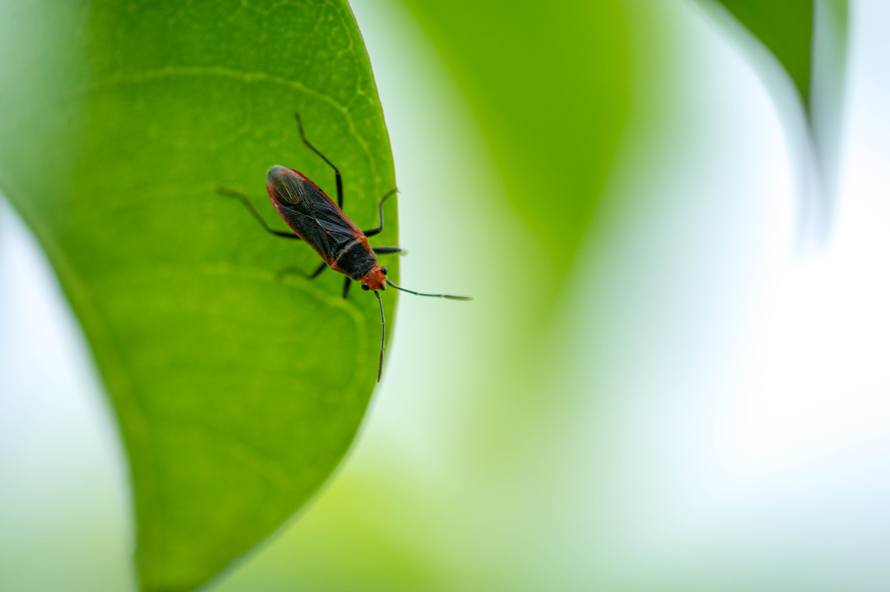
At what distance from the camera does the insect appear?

It's about 6.5 centimeters away.

